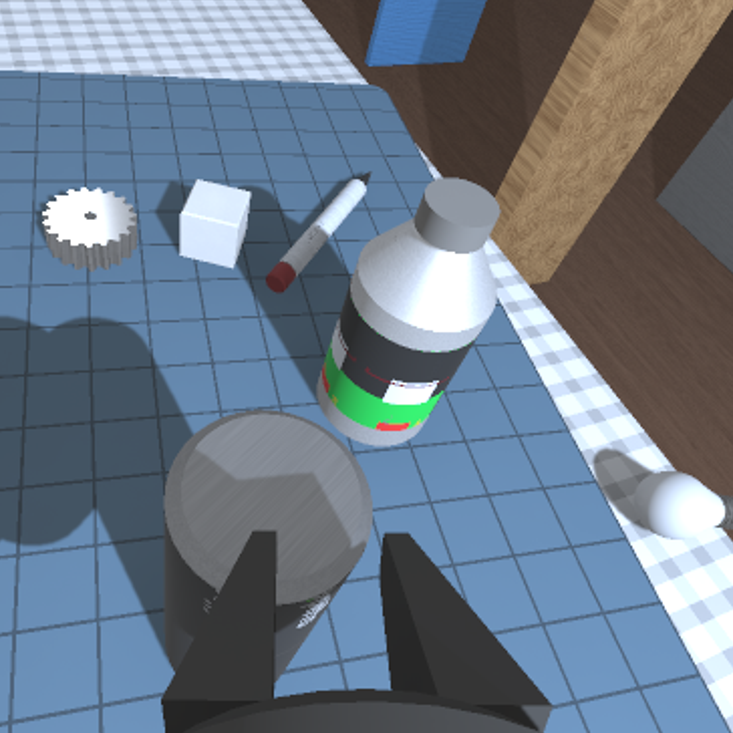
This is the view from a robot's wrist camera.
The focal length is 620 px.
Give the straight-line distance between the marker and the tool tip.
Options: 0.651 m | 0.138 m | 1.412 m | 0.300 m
0.300 m
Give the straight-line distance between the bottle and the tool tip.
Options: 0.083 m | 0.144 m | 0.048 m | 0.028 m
0.144 m
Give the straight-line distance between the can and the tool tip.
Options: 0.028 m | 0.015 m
0.028 m
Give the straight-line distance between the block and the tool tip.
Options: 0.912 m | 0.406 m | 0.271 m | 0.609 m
0.271 m
